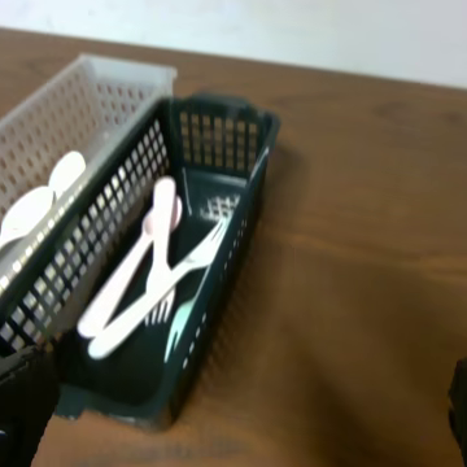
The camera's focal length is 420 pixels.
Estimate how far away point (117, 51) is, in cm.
67.0
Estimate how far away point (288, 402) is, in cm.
30.7
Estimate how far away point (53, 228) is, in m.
0.304
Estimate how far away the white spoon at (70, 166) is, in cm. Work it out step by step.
Real size ≈ 4.7 cm
Endpoints: (52, 187), (81, 155)
Apparent size = sqrt((81 - 52)^2 + (187 - 155)^2) = 43 px
Distance from the camera = focal length * real size / apparent size = 420 * 4.7 / 43 = 45.9 cm
